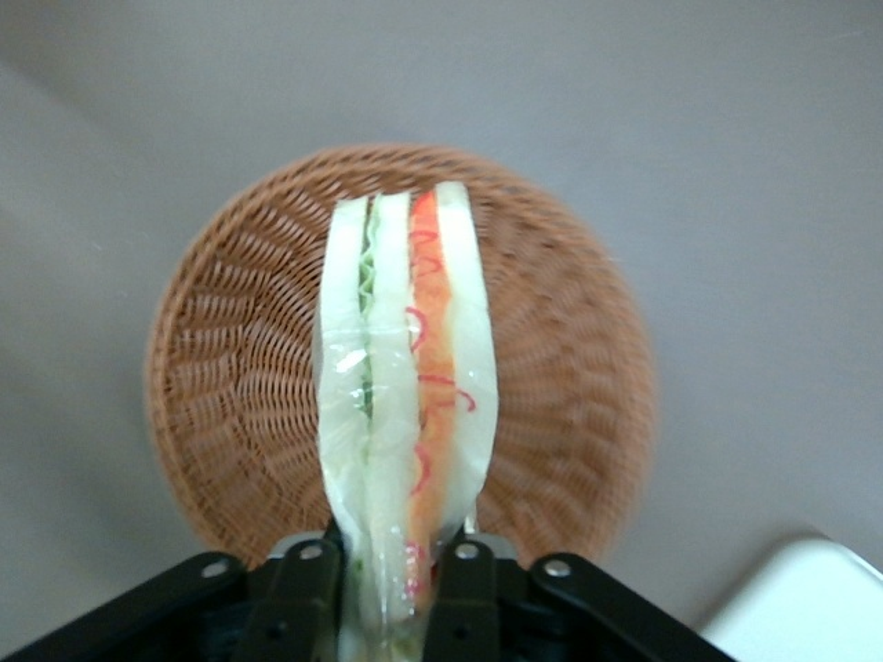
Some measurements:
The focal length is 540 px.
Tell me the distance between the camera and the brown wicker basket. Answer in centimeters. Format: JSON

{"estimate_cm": 35.3}

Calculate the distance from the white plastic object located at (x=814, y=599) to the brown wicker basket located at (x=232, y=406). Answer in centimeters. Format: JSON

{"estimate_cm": 40.4}

